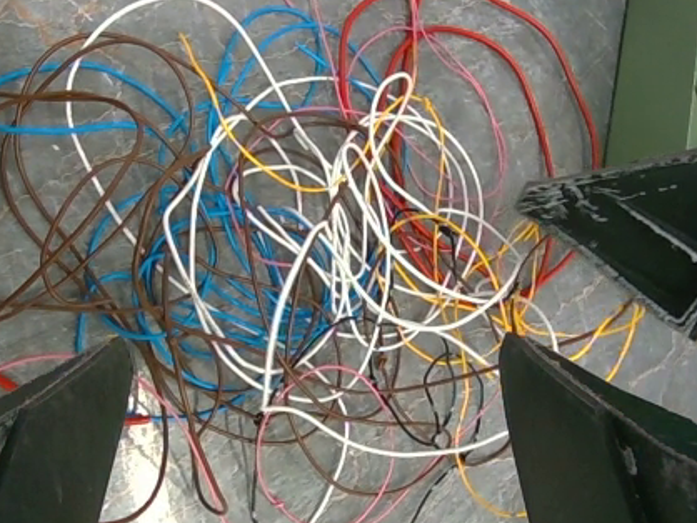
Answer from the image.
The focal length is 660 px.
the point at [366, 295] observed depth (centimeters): 29.9
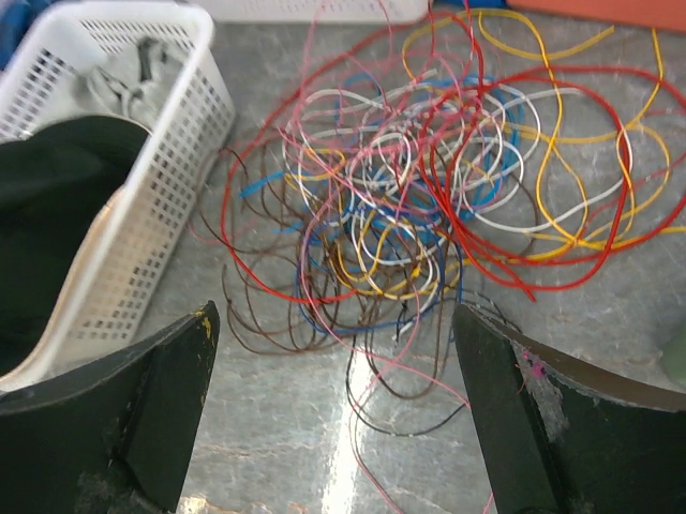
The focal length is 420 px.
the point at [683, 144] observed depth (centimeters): 28.7
